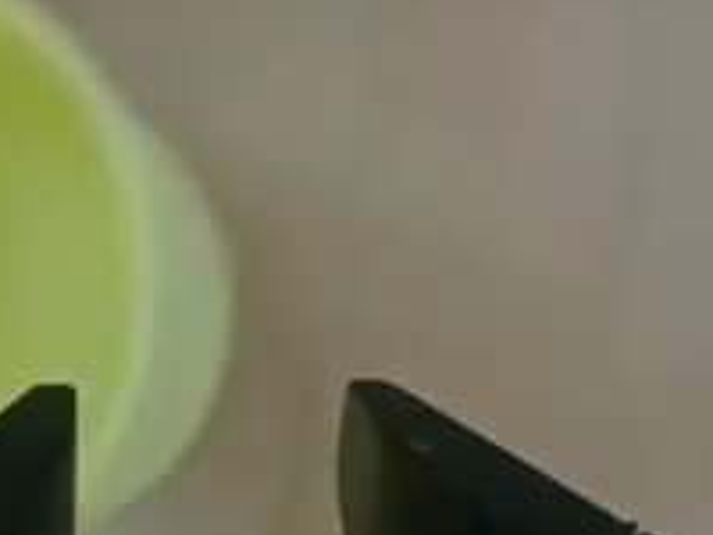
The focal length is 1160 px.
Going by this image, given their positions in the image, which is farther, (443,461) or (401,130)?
(401,130)

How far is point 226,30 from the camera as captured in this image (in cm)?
21.9

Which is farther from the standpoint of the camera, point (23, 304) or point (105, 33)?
point (105, 33)

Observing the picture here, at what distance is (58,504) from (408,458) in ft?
0.09

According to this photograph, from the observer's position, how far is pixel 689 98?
0.21 m

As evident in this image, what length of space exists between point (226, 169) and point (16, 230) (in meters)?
0.04

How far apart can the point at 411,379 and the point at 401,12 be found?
6.7cm

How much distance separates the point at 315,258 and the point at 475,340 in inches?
1.25

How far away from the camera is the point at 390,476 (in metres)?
0.09

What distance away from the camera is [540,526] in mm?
78

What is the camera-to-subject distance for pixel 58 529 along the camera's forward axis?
3.22 inches

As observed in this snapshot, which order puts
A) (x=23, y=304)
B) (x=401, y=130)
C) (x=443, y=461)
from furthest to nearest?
(x=401, y=130), (x=23, y=304), (x=443, y=461)

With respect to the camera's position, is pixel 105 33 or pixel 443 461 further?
pixel 105 33

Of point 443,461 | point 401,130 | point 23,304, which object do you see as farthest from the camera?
point 401,130

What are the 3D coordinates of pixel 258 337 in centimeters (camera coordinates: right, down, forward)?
(-1.9, 1.3, 21.5)

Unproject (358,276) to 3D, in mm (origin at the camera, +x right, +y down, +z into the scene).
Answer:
(-1, 2, 215)

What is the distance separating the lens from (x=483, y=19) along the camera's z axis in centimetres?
21.7

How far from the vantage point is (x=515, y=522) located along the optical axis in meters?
0.08

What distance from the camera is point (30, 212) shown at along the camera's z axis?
19.0cm

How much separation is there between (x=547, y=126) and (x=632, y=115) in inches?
0.56

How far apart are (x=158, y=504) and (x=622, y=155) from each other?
0.10 m

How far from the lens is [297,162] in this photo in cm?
21.7

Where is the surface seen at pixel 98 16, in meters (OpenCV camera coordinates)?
(-0.050, -0.049, 0.220)
